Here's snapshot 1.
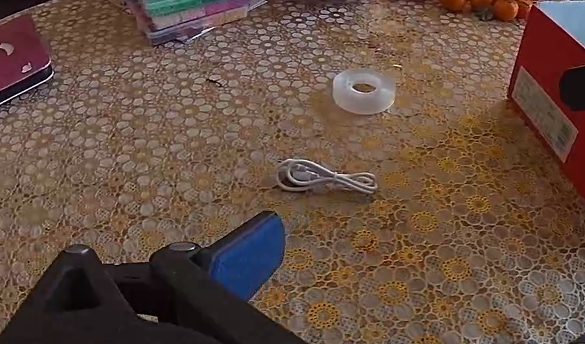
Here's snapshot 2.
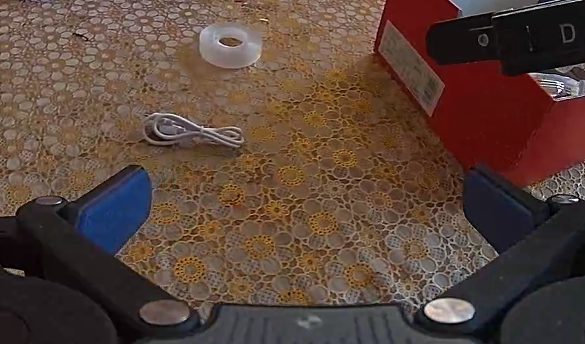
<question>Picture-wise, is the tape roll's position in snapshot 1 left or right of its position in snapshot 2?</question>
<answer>right</answer>
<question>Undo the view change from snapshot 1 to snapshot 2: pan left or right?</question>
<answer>left</answer>
